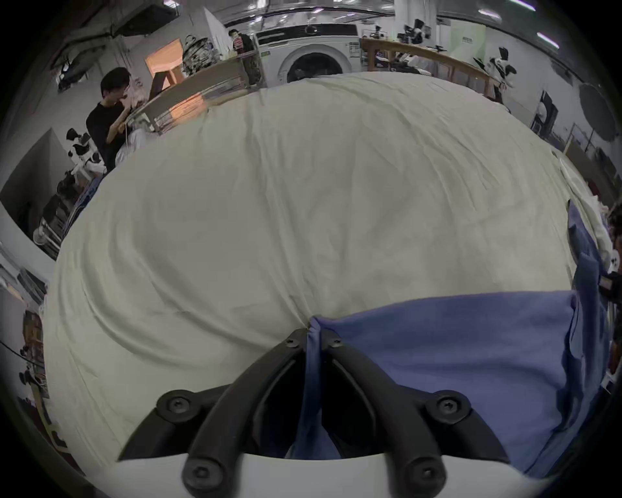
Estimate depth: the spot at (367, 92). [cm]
34.6 cm
